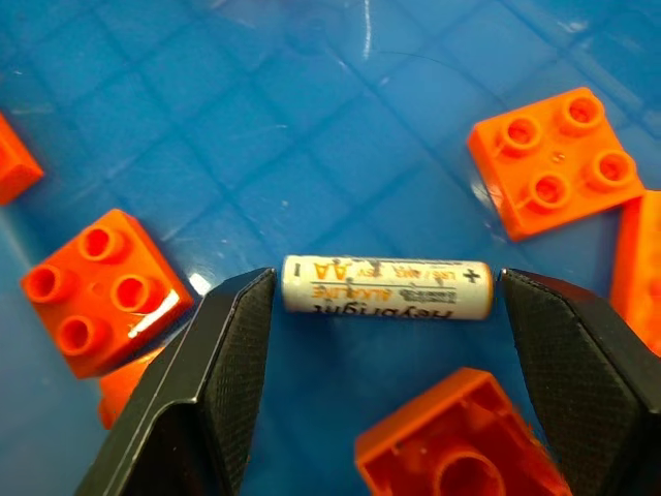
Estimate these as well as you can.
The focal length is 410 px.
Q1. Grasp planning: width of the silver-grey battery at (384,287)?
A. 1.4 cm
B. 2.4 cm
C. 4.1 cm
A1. A.

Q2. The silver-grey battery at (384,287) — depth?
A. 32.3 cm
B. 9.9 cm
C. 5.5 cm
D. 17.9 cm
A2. B.

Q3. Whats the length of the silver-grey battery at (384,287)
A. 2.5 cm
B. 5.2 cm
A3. B.

